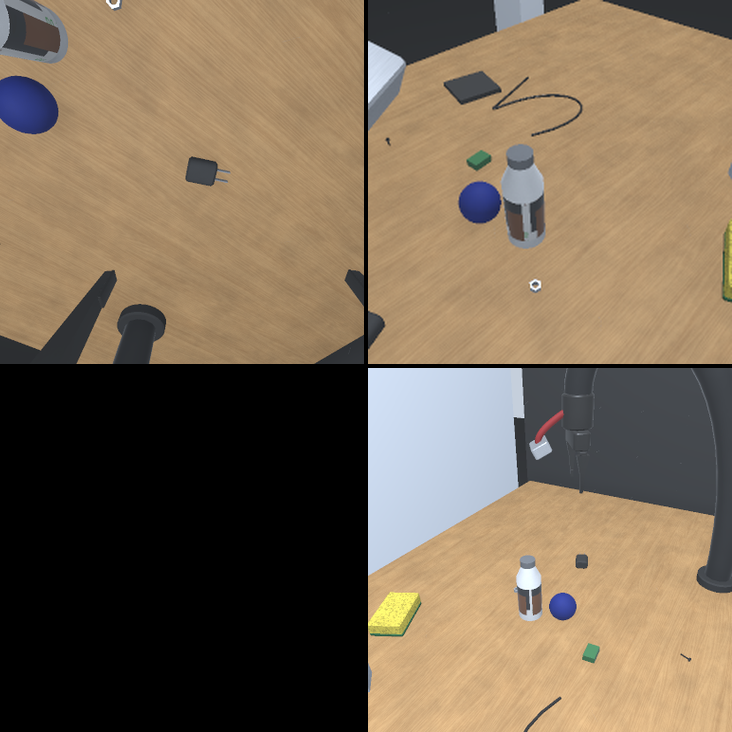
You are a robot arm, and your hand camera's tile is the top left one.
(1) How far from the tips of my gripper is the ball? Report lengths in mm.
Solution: 256 mm.
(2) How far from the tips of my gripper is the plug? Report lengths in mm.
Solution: 192 mm.
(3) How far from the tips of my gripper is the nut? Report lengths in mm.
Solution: 275 mm.
